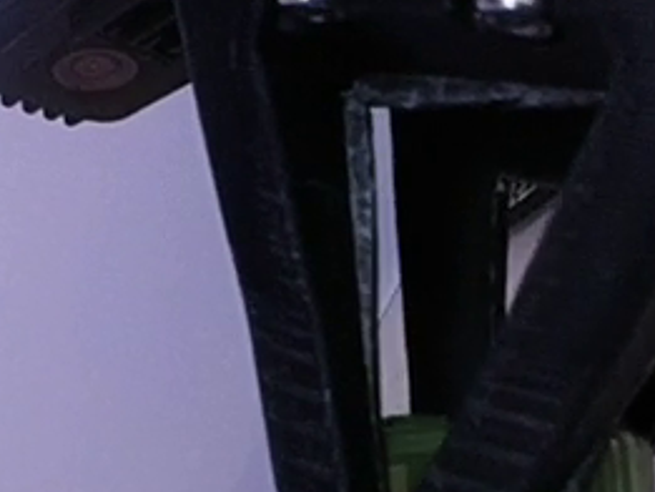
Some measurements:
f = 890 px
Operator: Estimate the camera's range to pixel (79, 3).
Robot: 0.131 m.
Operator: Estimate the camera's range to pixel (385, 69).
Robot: 0.090 m.
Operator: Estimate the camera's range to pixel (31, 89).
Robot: 0.153 m.
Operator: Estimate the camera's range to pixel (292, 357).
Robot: 0.087 m.
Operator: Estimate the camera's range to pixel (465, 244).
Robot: 0.110 m.
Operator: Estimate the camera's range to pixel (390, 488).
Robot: 0.087 m.
